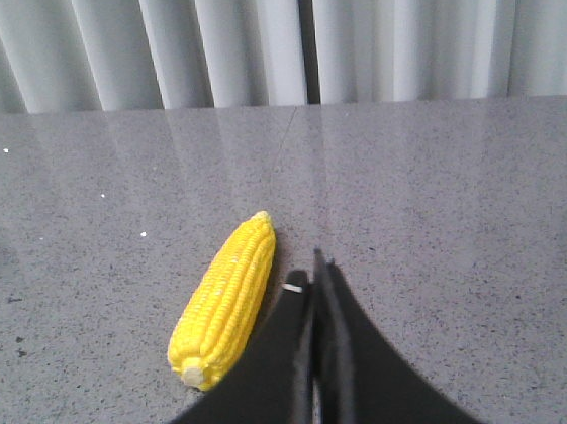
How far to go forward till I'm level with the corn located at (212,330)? That'd be 17 centimeters.
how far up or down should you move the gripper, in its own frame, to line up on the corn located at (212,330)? Move 14 centimeters down.
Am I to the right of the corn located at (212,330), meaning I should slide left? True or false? True.
